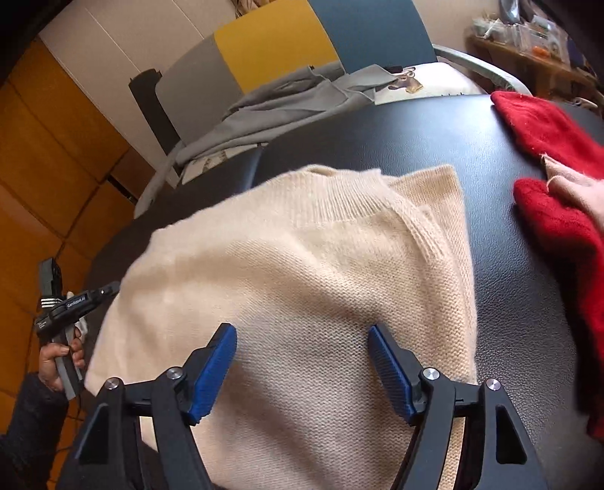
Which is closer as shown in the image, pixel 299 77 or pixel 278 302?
pixel 278 302

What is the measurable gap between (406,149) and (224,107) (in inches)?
33.38

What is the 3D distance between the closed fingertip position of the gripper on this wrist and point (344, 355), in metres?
0.03

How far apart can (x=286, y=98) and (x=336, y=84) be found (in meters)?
0.17

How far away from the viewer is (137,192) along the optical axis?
3.659 feet

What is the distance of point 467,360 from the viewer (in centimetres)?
8.7

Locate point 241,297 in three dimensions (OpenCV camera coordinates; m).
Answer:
(-0.042, 0.024, 0.159)

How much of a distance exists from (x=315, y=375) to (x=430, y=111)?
14.57 inches

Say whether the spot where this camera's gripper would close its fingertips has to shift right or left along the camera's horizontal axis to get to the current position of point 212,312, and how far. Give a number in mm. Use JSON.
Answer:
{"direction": "left", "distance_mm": 66}

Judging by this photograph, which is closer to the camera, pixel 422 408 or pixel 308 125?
pixel 422 408

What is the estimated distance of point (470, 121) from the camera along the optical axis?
21.1cm

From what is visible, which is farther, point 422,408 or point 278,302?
point 278,302

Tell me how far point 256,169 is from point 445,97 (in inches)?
13.80

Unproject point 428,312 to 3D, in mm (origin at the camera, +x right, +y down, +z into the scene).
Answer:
(69, 26, 111)

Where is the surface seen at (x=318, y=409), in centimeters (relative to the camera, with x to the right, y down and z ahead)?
(0.9, 7.7, 10.6)

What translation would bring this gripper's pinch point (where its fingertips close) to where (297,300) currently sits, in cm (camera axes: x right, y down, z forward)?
(-0.3, -1.4, 1.3)

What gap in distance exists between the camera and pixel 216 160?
674 millimetres

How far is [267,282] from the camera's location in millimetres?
155

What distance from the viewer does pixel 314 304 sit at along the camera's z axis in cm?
13.7

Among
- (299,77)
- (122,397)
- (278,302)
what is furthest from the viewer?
(299,77)

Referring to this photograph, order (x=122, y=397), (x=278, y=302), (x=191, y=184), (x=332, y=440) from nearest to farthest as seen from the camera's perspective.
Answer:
(x=122, y=397)
(x=332, y=440)
(x=278, y=302)
(x=191, y=184)

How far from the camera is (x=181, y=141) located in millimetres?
892

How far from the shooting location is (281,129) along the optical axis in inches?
23.14

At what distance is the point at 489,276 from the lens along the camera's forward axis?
0.13 m

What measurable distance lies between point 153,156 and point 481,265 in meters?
1.71

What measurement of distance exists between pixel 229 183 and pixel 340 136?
191 millimetres

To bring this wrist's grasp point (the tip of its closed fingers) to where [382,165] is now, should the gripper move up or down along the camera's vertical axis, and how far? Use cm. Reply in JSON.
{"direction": "up", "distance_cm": 14.6}
